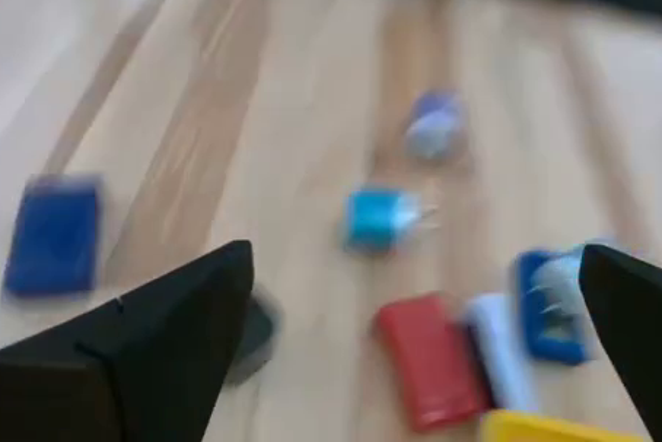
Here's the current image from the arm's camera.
gripper centering move for the red block @ (426, 356) = right 1.4 centimeters, then down 10.7 centimeters
TCP approach offset of the red block @ (426, 356) = 9.3 centimeters
